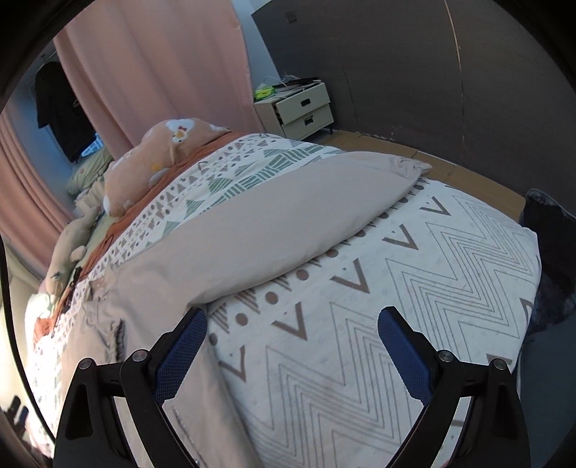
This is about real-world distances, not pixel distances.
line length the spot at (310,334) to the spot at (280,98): 1.266 meters
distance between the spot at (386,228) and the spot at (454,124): 0.959 meters
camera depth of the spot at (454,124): 0.705 meters
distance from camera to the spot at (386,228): 0.263 meters
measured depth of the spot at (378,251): 0.247 meters
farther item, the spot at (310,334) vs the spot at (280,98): the spot at (280,98)
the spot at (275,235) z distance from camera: 0.320 meters
